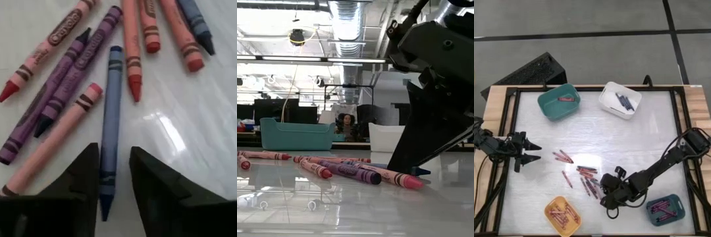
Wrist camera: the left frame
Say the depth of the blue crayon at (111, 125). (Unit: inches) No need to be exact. 4in from the camera.
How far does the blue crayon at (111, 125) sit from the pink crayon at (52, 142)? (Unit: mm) 32mm or so.
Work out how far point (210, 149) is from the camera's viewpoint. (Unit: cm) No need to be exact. That's 12cm.
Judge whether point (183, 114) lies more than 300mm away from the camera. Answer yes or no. no
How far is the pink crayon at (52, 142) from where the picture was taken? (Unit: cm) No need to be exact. About 11cm.
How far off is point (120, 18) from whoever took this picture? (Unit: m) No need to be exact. Its depth is about 0.14m.
